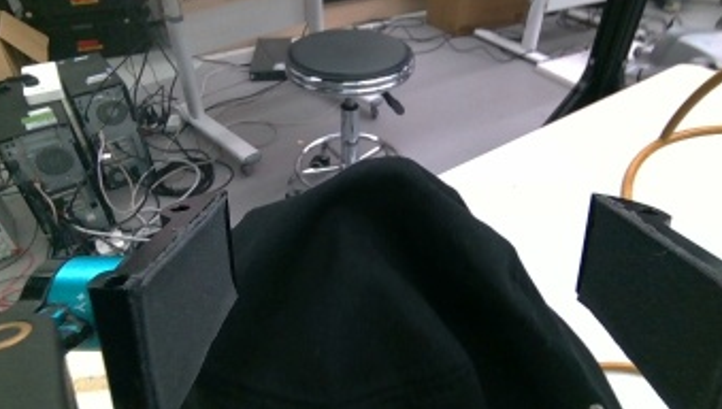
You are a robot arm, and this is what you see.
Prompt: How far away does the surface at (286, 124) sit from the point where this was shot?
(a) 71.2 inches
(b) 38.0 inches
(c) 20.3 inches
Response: a

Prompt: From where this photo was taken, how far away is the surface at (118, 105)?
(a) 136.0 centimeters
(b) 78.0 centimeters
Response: a

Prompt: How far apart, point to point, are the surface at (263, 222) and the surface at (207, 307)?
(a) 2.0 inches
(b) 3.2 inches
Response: b

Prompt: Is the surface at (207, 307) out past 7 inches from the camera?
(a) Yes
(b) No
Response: b

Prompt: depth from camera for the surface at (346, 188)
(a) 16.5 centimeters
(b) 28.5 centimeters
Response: a

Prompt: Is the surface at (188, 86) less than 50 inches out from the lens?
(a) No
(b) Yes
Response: a

